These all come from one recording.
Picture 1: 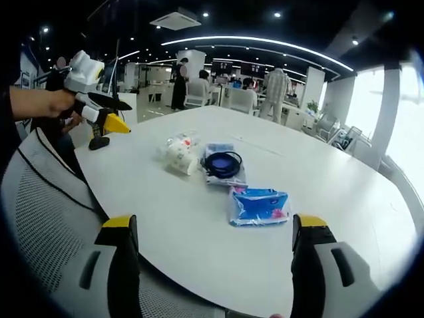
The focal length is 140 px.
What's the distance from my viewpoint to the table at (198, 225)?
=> 9.7 inches
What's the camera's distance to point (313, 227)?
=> 2.8 inches
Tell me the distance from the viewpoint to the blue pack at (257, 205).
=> 10.5 inches
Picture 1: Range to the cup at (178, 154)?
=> 14.0 inches
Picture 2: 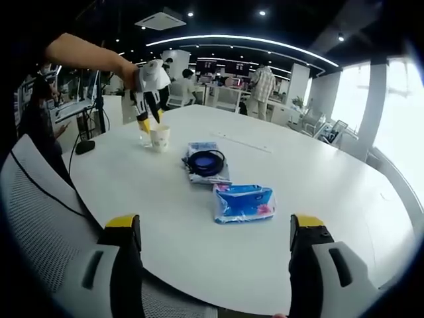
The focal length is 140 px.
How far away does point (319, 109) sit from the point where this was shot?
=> 153.9 inches
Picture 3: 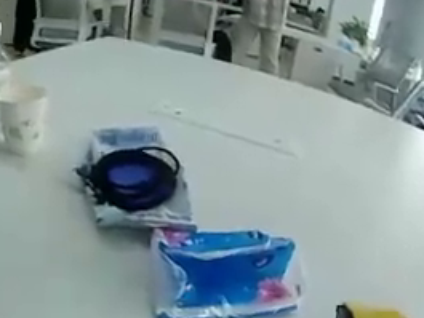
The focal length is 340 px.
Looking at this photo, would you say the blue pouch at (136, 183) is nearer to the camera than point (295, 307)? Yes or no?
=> no
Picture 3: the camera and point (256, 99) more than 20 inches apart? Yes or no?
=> yes
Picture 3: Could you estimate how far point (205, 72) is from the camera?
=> 38.4 inches
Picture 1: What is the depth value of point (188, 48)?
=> 185.3 inches
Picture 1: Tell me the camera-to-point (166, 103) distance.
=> 175.0 inches
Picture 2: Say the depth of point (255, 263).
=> 7.2 inches
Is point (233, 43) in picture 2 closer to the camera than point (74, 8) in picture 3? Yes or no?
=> no
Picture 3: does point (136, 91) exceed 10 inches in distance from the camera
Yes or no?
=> yes
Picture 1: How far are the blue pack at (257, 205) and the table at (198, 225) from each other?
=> 4.9 inches
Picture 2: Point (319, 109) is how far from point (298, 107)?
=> 82.7 inches
